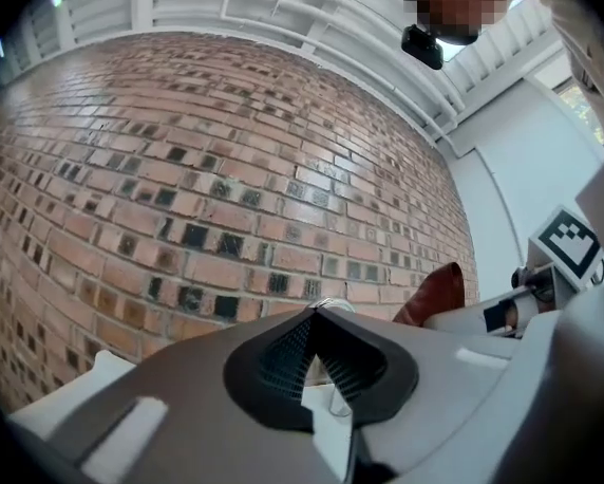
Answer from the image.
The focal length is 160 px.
(1) For this image, determine the depth of the cloth located at <434, 297>. Reply in plain English.
Solution: Close to 13.2cm.
(2) For this image, determine the depth of point <420, 104>. Reply in plain English.
Solution: Close to 106.9cm.
(3) For this image, determine the depth of point <387, 156>. Reply in plain English.
Solution: Close to 63.9cm.
(4) For this image, determine the depth of point <347, 283>. Reply in plain English.
Solution: Close to 40.2cm.
